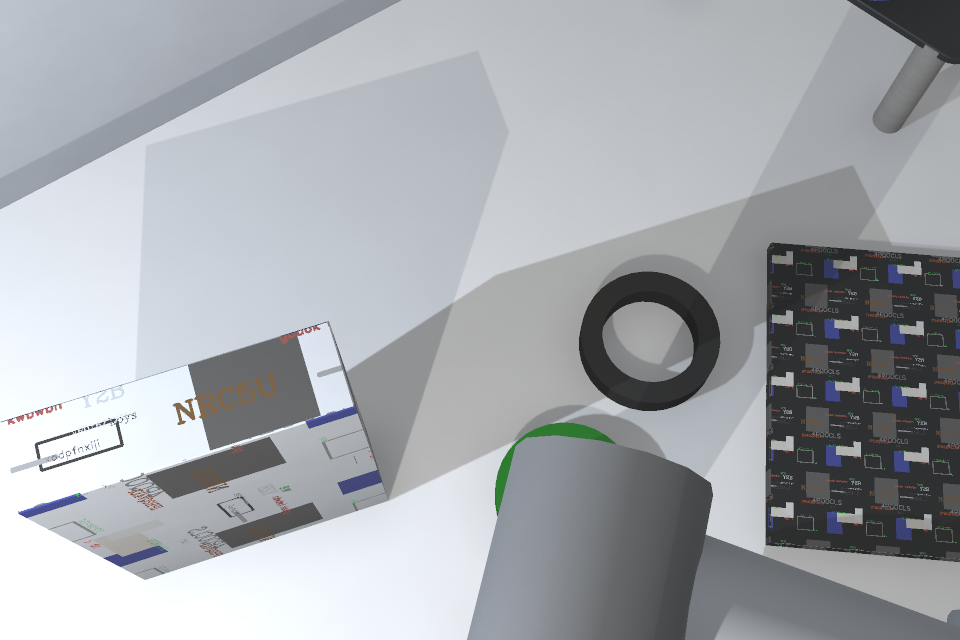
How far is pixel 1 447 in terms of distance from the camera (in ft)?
3.085

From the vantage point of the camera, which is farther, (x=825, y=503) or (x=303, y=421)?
(x=825, y=503)

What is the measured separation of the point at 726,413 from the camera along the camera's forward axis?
37.43 inches

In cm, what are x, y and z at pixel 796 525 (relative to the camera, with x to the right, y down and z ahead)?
(23.9, 15.5, 90.7)

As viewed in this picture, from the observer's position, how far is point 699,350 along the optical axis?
0.943 meters

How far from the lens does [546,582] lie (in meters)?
0.355

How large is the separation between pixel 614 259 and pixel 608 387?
0.121 meters

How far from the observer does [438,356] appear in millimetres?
967

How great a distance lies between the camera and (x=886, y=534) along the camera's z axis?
90.5 cm

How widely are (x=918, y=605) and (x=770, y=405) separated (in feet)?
0.601

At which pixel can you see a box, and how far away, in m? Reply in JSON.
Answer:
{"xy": [199, 456], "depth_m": 0.666}

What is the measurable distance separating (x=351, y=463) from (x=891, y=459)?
424 mm

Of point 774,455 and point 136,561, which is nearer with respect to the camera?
point 136,561

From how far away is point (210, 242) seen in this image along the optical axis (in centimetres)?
100.0

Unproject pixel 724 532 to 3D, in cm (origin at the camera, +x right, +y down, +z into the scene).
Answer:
(18.7, 16.3, 91.9)

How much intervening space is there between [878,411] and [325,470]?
0.441 m

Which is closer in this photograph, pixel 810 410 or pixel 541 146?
pixel 810 410

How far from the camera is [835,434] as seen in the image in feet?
3.054
